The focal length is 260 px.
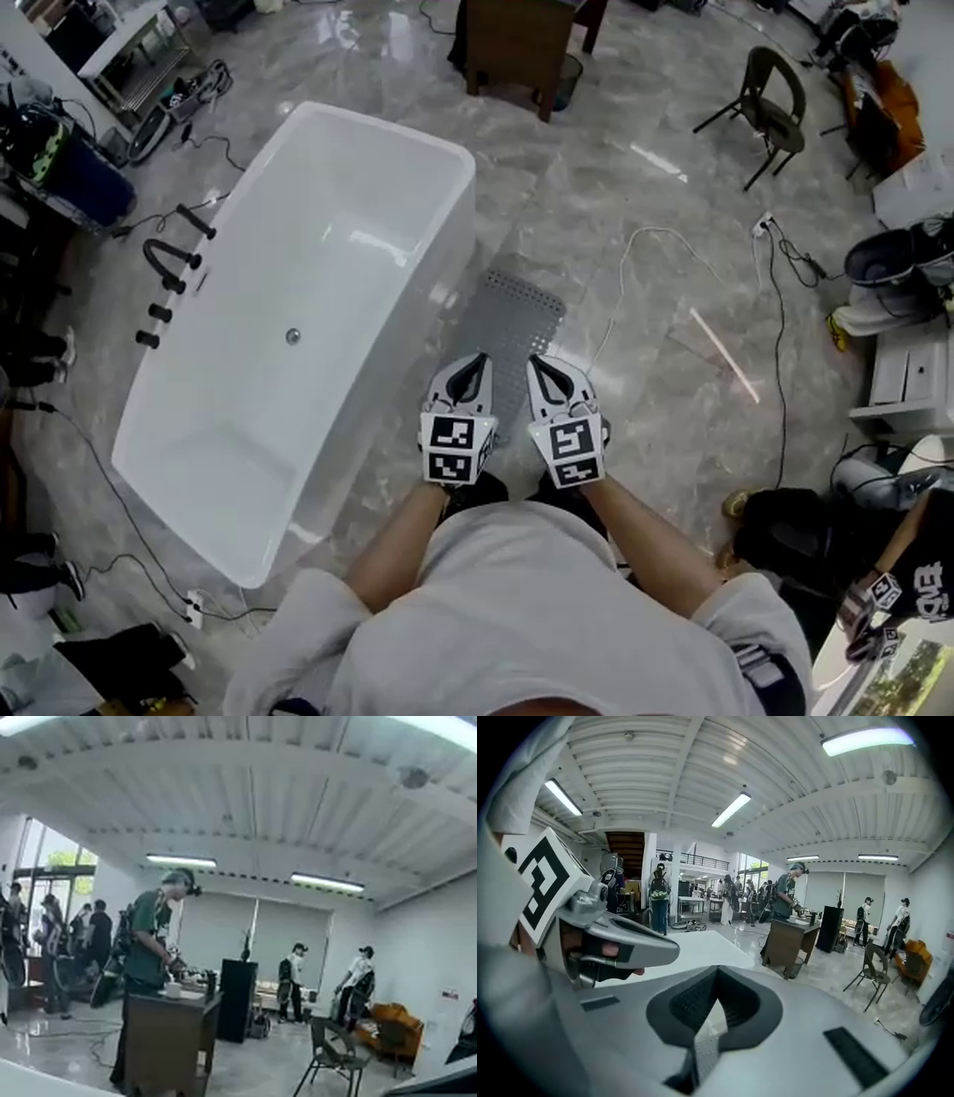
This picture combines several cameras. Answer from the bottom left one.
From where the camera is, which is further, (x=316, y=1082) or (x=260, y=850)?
(x=260, y=850)

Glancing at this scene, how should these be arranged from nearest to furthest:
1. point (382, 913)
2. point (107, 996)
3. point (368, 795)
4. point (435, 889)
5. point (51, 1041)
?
point (107, 996) < point (51, 1041) < point (368, 795) < point (435, 889) < point (382, 913)

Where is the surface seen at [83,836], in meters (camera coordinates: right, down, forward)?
(-2.472, -1.254, 4.126)

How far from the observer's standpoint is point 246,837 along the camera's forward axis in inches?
165.43

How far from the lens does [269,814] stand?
11.298 feet

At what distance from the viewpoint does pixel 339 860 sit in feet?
13.481

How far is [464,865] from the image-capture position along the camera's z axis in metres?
2.820

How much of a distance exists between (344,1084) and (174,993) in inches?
74.27

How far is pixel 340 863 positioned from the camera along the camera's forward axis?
411.2cm

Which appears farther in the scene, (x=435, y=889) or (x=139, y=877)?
(x=139, y=877)

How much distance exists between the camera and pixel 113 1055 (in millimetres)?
2034

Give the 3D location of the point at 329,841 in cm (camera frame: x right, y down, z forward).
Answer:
(128.1, -99.3, 380.6)

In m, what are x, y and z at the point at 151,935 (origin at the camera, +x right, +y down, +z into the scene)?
(-0.581, 0.173, 1.717)

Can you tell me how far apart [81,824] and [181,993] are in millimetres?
3742

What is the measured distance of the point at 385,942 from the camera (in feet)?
15.203

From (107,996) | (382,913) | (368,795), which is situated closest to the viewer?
(107,996)

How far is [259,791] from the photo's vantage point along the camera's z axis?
3029 millimetres

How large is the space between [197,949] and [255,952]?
3.615ft

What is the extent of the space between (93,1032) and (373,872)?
4.571 metres

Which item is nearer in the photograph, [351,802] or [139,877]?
[351,802]

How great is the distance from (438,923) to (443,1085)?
425.8cm

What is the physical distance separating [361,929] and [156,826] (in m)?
4.027

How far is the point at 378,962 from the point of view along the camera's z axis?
15.522 feet
